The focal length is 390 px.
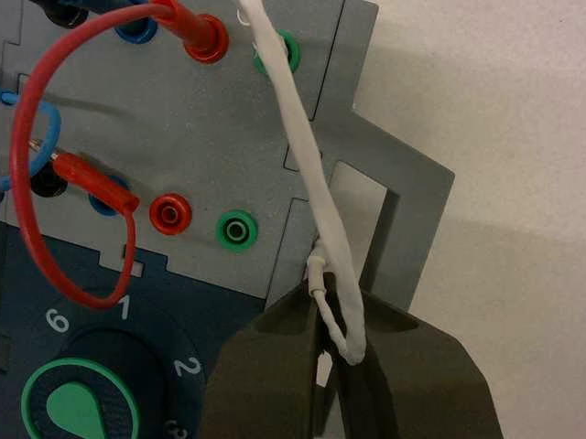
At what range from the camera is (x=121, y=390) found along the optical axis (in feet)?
0.40

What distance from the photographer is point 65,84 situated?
122 mm

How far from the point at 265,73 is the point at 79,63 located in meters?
0.06

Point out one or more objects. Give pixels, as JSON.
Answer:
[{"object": "white wire", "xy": [308, 155]}]

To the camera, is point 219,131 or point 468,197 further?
point 468,197

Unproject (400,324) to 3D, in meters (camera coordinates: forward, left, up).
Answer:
(0.091, -0.025, -0.025)

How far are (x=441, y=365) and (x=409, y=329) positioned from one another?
0.02 m

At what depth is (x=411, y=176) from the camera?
114 mm

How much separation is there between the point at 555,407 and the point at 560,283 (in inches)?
2.53

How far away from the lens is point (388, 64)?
0.551 feet

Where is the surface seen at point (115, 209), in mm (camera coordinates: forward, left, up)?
(118, 53, 3)

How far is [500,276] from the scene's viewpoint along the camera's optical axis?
179mm

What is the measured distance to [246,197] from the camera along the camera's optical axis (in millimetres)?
122

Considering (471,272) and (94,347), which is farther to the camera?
(471,272)

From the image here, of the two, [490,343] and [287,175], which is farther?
[490,343]

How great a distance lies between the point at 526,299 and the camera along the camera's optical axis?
17.9 cm

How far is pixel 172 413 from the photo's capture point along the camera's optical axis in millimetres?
145

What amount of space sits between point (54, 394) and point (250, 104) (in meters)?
0.11
